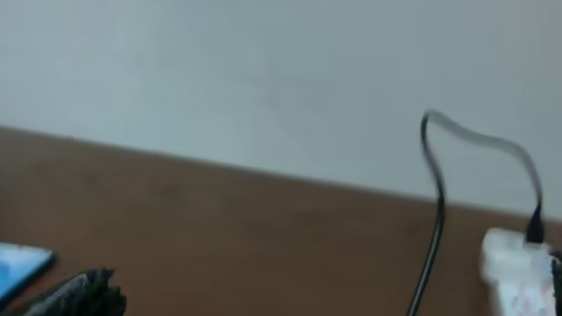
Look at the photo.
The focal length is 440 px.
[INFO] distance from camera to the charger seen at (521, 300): 15 in
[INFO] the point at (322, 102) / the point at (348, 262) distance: 9 in
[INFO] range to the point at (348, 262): 19 in
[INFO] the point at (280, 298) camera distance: 17 in
